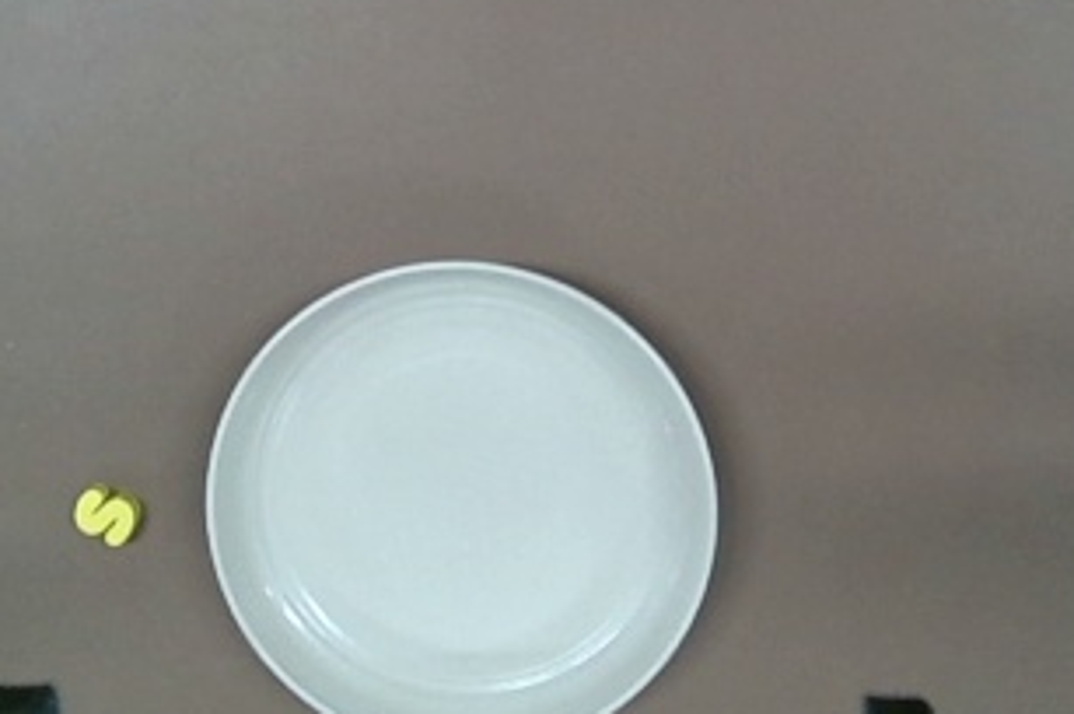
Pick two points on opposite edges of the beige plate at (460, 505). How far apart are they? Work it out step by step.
Real span ≈ 19.9 cm
Edges: (208, 511), (718, 511)
Span in the image = 718 - 208 = 510 px
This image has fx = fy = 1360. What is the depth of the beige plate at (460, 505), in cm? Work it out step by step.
Distance = focal length × real span / span in the image = 1360 × 19.9 / 510 = 53.1 cm
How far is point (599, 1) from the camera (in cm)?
52.5
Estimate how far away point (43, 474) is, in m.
0.555
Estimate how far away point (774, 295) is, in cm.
53.3
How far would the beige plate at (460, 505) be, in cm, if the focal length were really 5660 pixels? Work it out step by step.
Distance = focal length × real span / span in the image = 5660 × 19.9 / 510 = 220.9 cm
